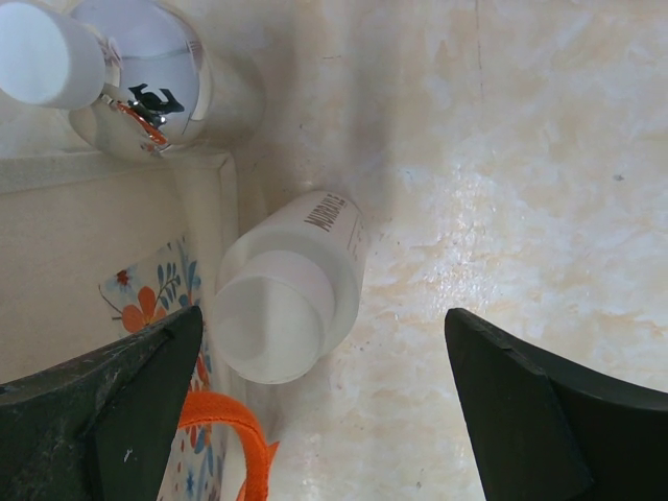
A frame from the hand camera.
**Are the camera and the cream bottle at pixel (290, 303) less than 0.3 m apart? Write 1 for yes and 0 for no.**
1

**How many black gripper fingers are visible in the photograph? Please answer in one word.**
Two

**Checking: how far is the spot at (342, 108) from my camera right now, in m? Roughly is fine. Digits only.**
0.28

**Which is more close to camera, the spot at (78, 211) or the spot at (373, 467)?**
spot at (78, 211)

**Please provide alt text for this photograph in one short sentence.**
A white bottle stands on a pale, mottled surface beside a container with a floral pattern.

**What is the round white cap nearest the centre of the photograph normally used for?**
Closing a bottle

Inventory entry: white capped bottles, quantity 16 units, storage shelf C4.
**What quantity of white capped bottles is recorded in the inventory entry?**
16 units

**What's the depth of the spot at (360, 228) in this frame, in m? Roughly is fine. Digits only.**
0.26

